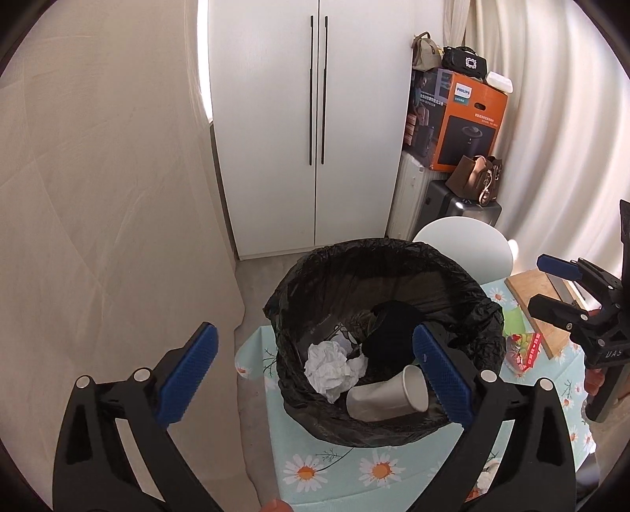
Operator: So how far away from us is the point at [386, 160] in this picture (m)? Answer in JSON.
Robot: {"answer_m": 1.25}
Operator: So how far away from us is the point at [339, 238] in this picture (m)? Answer in JSON.
Robot: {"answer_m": 1.58}
Operator: So how far away from us is the point at [353, 199] in this picture (m)? Answer in JSON.
Robot: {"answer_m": 1.39}
Operator: So how far away from us is the point at [257, 73] in this picture (m)? Answer in JSON.
Robot: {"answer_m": 0.83}
Operator: So how far away from us is the point at [472, 418] in this picture (m)? Answer in JSON.
Robot: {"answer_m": 0.05}
Operator: So how far away from us is the point at [214, 154] in this picture (m)? Answer in JSON.
Robot: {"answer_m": 1.08}
Operator: Tell me how far into the scene the point at [305, 181] sits, measured from the camera. [m] Answer in JSON.
Robot: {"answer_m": 1.26}
